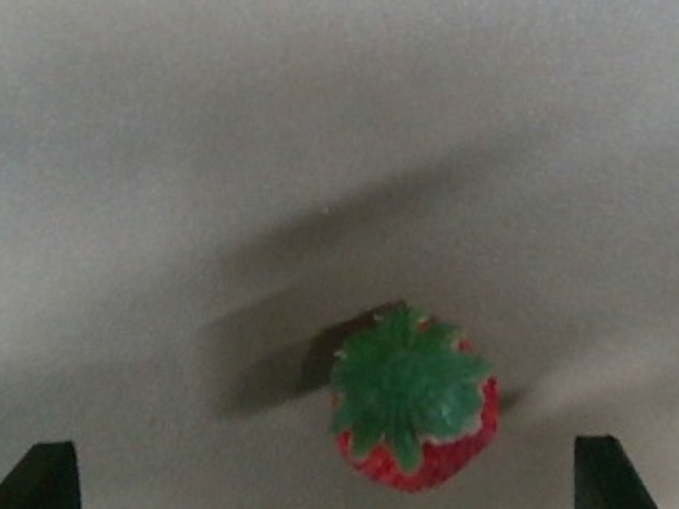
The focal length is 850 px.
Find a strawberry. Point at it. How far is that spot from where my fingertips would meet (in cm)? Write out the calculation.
Where the fingertips would meet: at (328, 455), depth: about 16.4 cm
Strawberry: at (414, 394), depth: about 15.1 cm
Ahead = object depth - fingertip depth = 15.1 - 16.4 = -1.3 cm
Right of the fingertips: about 1.6 cm
Down from the fingertips: about -1.6 cm
Straight-line distance = sqrt(ahead^2 + right^2 + down^2) = sqrt((-1.3)^2 + 1.6^2 + (-1.6)^2) = 2.6 cm
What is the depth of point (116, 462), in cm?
17.8
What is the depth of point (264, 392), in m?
0.175
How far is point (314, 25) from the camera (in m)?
0.160
